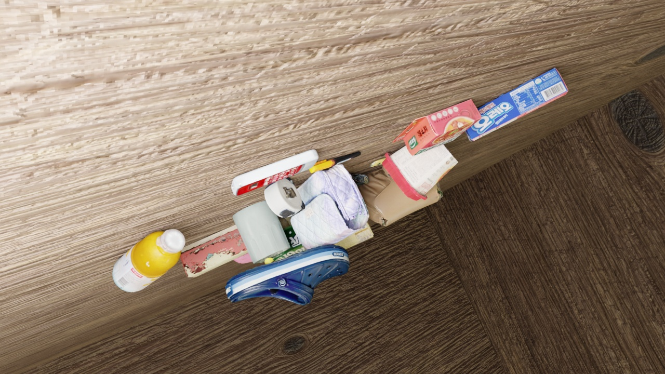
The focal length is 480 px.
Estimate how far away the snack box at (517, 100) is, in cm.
98.3
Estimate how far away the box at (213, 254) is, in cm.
105.5
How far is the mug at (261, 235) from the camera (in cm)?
95.9
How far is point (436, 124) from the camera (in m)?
0.87
